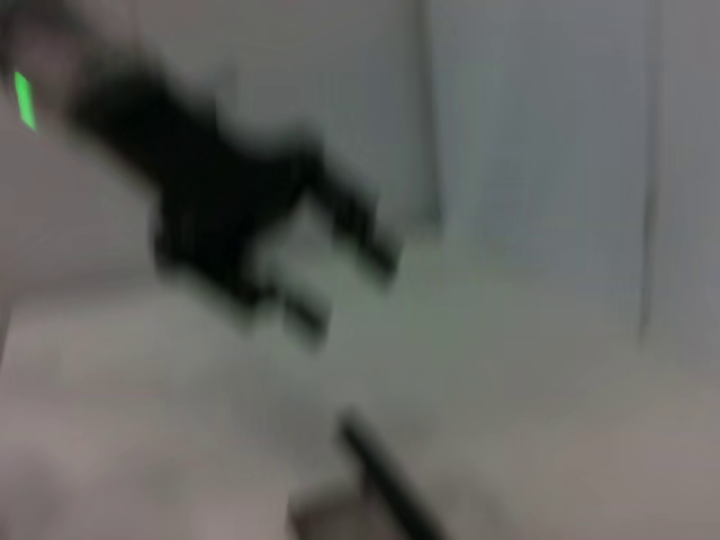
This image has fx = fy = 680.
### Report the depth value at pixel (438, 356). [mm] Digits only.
652

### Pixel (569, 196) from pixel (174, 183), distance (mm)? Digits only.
452

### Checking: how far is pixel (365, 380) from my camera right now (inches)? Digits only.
24.1

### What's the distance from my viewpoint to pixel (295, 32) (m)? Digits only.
0.801

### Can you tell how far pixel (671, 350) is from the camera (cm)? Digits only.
64.6

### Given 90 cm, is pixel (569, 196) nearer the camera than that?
yes

